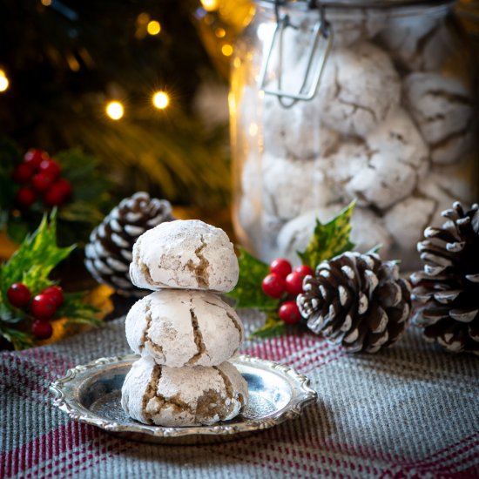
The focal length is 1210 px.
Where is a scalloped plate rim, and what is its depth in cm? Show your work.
Pixel: (196, 430)
Opposite edges: (55, 401), (316, 399)
Span in the image = sqrt((316 - 55)^2 + (401 - 399)^2) = 261 px
True span ≈ 9.6 cm
Depth = focal length * true span / span in the image = 1210 * 9.6 / 261 = 44.5 cm
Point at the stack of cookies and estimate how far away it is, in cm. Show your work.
Pixel: (184, 328)
Opposite edges: (184, 220), (184, 424)
Span in the image = 424 - 220 = 204 px
True span ≈ 7.6 cm
Depth = focal length * true span / span in the image = 1210 * 7.6 / 204 = 45.1 cm
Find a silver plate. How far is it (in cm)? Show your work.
Pixel: (107, 409)
Opposite edges: (55, 399), (313, 401)
Span in the image = sqrt((313 - 55)^2 + (401 - 399)^2) = 258 px
True span ≈ 10.0 cm
Depth = focal length * true span / span in the image = 1210 * 10.0 / 258 = 46.9 cm
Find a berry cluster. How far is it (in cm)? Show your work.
Pixel: (286, 286)
Opposite edges: (283, 258), (289, 323)
Span in the image = sqrt((289 - 283)^2 + (323 - 258)^2) = 65 px
True span ≈ 3.1 cm
Depth = focal length * true span / span in the image = 1210 * 3.1 / 65 = 57.7 cm
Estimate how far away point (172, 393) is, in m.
0.45
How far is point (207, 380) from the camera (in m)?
0.45
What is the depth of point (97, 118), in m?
0.78
